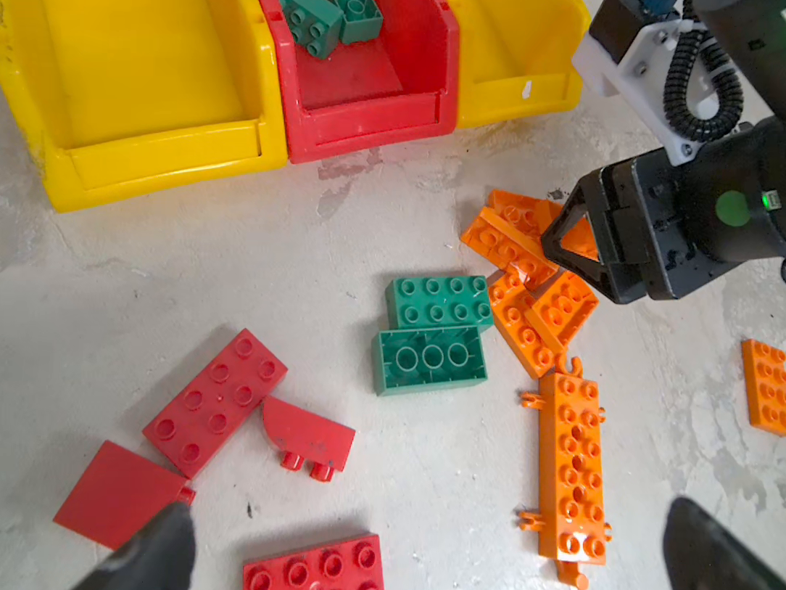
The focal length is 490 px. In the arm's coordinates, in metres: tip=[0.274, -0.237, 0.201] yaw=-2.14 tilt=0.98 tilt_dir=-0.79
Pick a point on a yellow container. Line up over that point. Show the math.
Yellow container: pixel (133, 54)
Where the gripper would land: (307, 518)
Gap right in the picture ≈ -0.139 m
Gap up in the picture ≈ 0.251 m
Picture right, in the arm's axes = (cos(yaw), sin(yaw)) = (cos(-2.14), sin(-2.14)) = (-0.539, -0.842)
Picture up, in the arm's axes = (-sin(yaw), cos(yaw)) = (0.842, -0.539)
Move = gap right × picture right + gap up × picture up = -0.139 × (-0.539, -0.842) + 0.251 × (0.842, -0.539) = (0.286, -0.018) m
Target = tip + move = (0.274, -0.237) + (0.286, -0.018) = (0.560, -0.255) m
Distance to move = √(0.286² + (-0.018)²) = 0.287 m
Lined up before the move (within 0.02 m)? 0.287 ≥ 0.02, so no
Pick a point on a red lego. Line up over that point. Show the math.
Red lego: pixel (245, 372)
Where the gripper would land: (307, 518)
Gap right in the picture ≈ -0.041 m
Gap up in the picture ≈ 0.063 m
Picture right, in the arm's axes = (cos(yaw), sin(yaw)) = (cos(-2.14), sin(-2.14)) = (-0.539, -0.842)
Picture up, in the arm's axes = (-sin(yaw), cos(yaw)) = (0.842, -0.539)
Move = gap right × picture right + gap up × picture up = -0.041 × (-0.539, -0.842) + 0.063 × (0.842, -0.539) = (0.075, 0.001) m
Target = tip + move = (0.274, -0.237) + (0.075, 0.001) = (0.349, -0.236) m
Distance to move = √(0.075² + 0.001²) = 0.075 m
Lined up before the move (within 0.02 m)? 0.075 ≥ 0.02, so no
